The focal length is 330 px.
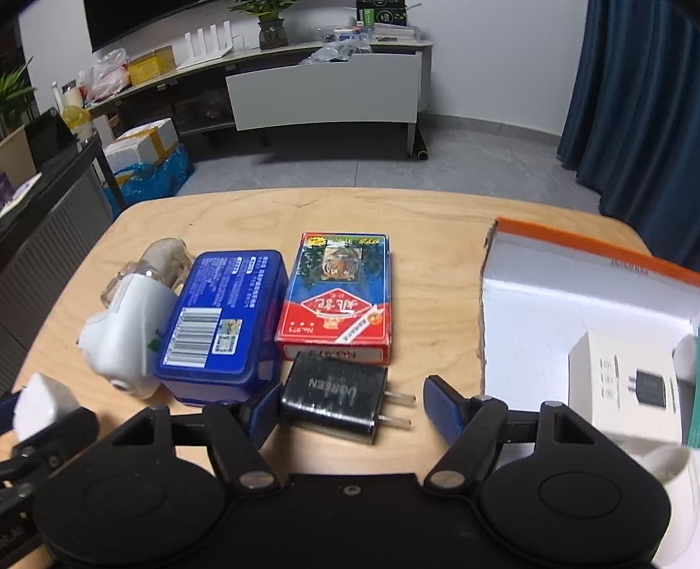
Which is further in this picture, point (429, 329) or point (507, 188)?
point (507, 188)

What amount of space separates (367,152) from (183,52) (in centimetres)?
96.5

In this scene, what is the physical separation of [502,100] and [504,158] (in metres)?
0.321

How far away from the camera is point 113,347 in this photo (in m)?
0.125

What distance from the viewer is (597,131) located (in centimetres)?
82.8

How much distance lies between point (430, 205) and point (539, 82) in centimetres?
137.9

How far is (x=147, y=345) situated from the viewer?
13.7 centimetres

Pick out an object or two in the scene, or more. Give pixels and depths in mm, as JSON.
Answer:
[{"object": "small white carton", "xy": [626, 385], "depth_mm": 118}, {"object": "open box", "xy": [516, 307], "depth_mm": 184}, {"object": "blue tin", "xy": [223, 320], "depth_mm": 150}, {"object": "black charger", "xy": [335, 396], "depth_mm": 128}, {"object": "red card pack", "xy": [339, 302], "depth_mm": 171}, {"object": "white plug-in vaporiser", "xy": [127, 337], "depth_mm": 130}]

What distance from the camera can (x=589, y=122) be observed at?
0.894m

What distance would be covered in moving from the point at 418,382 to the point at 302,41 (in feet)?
4.326

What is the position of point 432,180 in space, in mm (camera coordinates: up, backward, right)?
(415, -982, 252)

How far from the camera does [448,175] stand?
1008 mm

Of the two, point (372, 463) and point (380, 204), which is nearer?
point (372, 463)

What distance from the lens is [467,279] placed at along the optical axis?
0.667 ft

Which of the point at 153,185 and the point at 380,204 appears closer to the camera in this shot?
the point at 380,204

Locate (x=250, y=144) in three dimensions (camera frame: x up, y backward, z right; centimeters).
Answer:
(69.2, -120.8, -43.5)

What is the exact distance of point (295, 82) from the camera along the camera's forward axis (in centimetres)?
78.6

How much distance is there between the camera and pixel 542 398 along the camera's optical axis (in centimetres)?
14.7
